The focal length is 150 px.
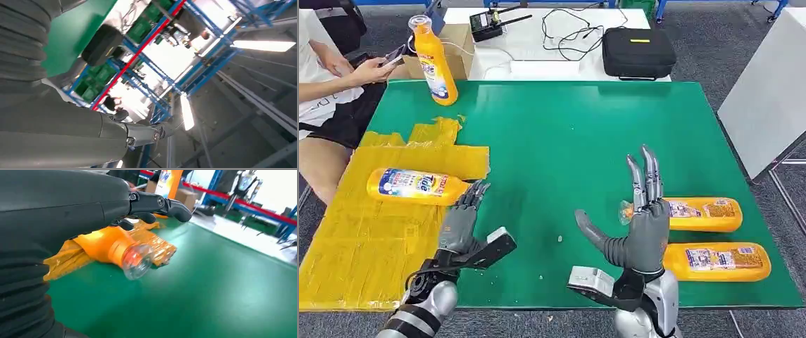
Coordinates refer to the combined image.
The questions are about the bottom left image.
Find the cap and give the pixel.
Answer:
(137,262)

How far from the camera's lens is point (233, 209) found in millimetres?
2129

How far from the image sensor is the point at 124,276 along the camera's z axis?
0.857ft

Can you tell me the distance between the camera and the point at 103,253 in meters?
0.254

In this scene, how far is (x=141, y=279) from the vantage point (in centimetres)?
26.7
